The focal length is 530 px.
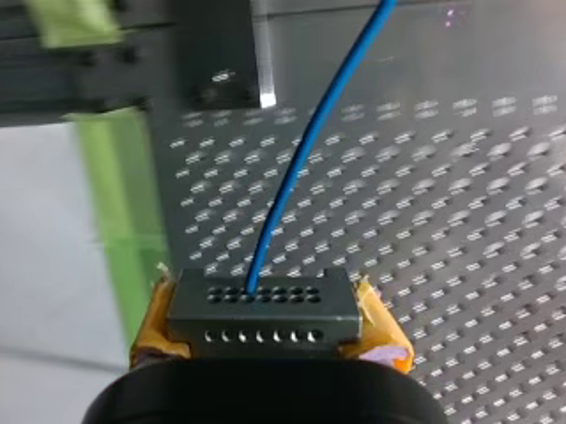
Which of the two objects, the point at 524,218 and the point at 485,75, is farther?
the point at 524,218

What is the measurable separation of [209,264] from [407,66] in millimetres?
180

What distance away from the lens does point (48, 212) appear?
1.253ft

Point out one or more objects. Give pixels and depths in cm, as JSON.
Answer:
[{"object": "perforated table", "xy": [497, 219], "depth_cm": 31.7}, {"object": "grey connector", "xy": [262, 306], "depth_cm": 12.4}]

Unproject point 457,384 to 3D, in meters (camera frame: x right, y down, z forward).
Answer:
(0.118, 0.117, 0.367)

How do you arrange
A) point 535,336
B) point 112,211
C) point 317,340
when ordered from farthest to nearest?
point 112,211 → point 535,336 → point 317,340

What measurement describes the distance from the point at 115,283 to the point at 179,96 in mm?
153

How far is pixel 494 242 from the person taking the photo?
0.322 m

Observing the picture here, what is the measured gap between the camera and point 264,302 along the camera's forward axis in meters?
0.127

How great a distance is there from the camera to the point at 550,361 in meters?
0.342

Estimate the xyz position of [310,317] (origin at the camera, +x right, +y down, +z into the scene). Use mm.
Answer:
(6, 24, 120)

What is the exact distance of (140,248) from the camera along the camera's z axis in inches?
14.74

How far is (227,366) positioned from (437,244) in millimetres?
264

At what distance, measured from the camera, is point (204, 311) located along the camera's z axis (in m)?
0.122

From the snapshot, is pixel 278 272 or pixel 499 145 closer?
pixel 499 145

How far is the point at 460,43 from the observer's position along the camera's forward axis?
0.288 meters

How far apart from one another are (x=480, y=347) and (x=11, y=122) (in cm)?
34.8

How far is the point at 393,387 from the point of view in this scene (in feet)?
0.277
